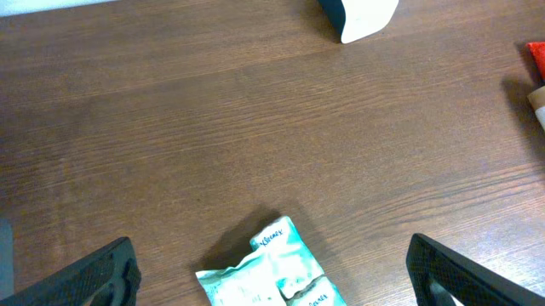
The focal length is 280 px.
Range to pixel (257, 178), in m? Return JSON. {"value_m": 0.352}
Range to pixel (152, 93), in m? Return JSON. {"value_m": 0.370}
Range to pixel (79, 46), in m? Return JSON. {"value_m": 0.379}
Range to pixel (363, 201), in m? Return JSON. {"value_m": 0.356}
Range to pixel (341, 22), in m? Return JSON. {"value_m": 0.395}
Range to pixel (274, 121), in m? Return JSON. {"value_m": 0.375}
